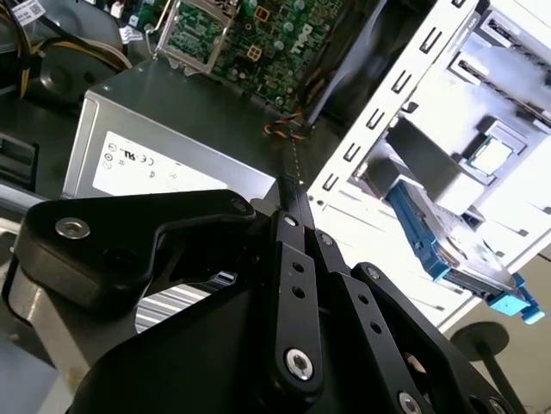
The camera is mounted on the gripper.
Of point (455, 169) and point (345, 47), the one in front from the camera's view is point (345, 47).
In camera coordinates, point (379, 361) has a depth of 3 inches.
The depth of point (238, 52) is 12 inches.
Point (281, 214) is at a depth of 5 inches.
Measured in 3D, the distance from point (281, 214) to point (345, 47) is 5 inches.
Of point (501, 210) and point (311, 313), the more remote from the camera is point (501, 210).
